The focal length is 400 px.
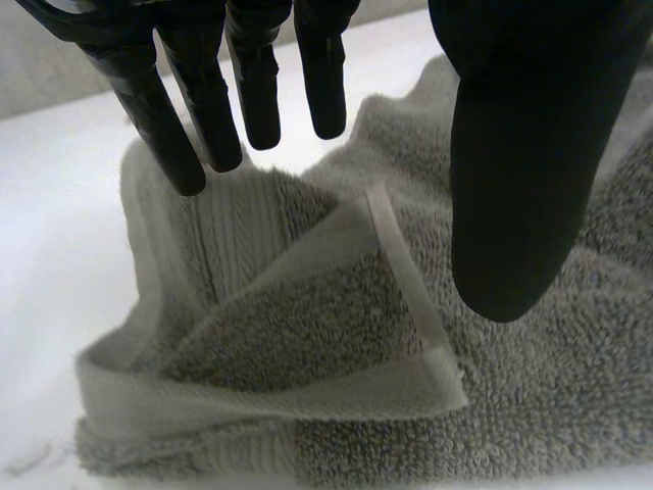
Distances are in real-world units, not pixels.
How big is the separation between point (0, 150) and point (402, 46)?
531mm

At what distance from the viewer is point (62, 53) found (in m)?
0.550

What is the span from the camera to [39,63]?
54.8cm

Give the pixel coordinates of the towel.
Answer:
[337, 388]

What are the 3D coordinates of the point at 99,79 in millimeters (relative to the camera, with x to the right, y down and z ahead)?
(-332, -247, 578)

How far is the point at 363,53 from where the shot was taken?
21.73 inches

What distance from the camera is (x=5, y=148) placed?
484 mm

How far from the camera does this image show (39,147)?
469 millimetres

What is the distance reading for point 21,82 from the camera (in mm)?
554

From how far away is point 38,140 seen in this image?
48.7 cm

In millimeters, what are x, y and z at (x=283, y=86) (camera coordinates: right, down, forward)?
(-57, -210, 516)

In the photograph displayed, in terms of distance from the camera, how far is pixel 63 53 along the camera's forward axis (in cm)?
55.1
